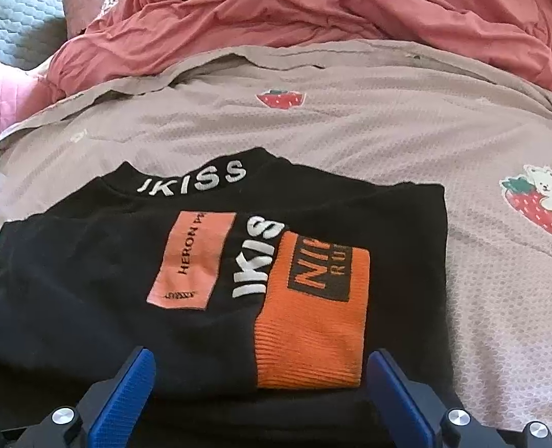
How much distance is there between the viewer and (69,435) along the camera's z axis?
0.054m

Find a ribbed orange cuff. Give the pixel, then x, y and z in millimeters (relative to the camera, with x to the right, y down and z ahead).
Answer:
[309,311], at (17, 42, 146)

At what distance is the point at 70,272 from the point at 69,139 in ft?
1.098

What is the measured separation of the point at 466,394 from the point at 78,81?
75.9 cm

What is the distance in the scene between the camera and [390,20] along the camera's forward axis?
1.384ft

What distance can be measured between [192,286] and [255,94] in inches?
11.10

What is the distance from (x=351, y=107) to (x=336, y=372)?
28.4cm

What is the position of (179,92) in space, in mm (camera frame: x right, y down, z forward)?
(-142, -203, 431)

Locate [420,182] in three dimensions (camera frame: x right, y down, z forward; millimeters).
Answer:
(117, -37, 234)

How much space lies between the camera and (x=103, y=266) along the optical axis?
0.181 m

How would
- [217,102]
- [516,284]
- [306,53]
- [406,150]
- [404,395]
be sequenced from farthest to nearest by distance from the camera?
1. [306,53]
2. [217,102]
3. [406,150]
4. [516,284]
5. [404,395]

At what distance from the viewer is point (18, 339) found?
5.37 inches

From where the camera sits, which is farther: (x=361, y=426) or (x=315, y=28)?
(x=315, y=28)

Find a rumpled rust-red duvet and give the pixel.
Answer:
[366, 1]

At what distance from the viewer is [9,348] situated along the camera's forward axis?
13.1 centimetres

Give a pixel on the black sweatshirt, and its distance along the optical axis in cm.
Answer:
(100, 266), 18.1 cm

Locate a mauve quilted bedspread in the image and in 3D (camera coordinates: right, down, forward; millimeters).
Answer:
(366, 128), at (90, -96, 294)

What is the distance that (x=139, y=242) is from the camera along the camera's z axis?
0.639ft

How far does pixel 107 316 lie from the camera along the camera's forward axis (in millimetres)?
154

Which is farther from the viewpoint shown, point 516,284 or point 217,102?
point 217,102

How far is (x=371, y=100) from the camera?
33.2 cm
